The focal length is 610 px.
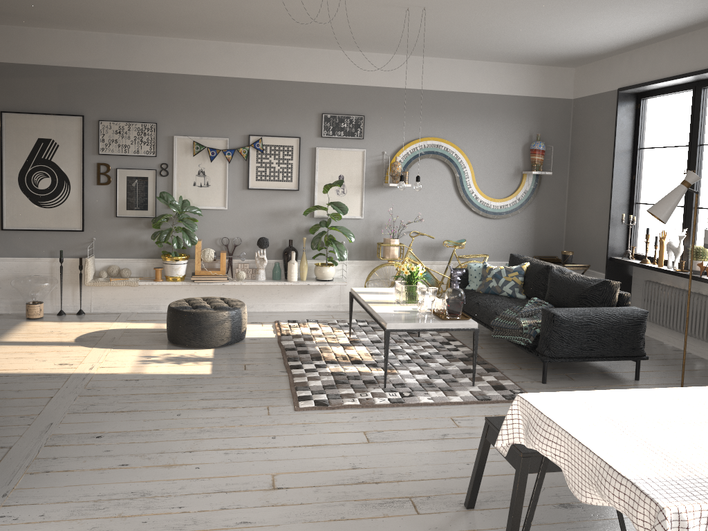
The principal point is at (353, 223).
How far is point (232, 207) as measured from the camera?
687 cm

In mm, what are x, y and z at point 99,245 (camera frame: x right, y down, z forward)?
(-2756, 240, 6634)

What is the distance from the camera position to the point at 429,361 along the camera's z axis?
5.24 meters

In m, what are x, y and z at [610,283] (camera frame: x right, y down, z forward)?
(2.13, 0.49, 5.09)

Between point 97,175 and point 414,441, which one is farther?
point 97,175

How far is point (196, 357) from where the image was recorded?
5193 millimetres

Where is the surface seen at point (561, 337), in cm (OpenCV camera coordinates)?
(160, 88, 474)

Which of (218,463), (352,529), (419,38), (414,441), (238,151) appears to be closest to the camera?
(352,529)

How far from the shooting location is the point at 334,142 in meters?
7.02

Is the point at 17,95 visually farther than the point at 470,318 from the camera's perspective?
Yes

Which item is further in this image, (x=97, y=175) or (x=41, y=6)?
(x=97, y=175)

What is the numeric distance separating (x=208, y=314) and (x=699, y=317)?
449 cm

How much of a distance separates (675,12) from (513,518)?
4.29 meters

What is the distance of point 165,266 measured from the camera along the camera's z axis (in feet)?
21.4

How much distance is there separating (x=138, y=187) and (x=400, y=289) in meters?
3.26

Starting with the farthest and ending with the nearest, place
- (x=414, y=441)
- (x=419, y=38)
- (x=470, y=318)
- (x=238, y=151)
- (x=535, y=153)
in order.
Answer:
(x=535, y=153) → (x=238, y=151) → (x=419, y=38) → (x=470, y=318) → (x=414, y=441)

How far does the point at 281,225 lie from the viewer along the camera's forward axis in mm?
6986

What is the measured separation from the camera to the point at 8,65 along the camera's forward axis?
6.32 metres

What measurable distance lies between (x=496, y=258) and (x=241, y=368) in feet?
12.4

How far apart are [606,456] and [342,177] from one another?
18.0ft

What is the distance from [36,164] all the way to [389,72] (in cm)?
397

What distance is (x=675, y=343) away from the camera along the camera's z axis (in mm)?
6092

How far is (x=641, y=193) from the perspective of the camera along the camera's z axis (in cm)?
675
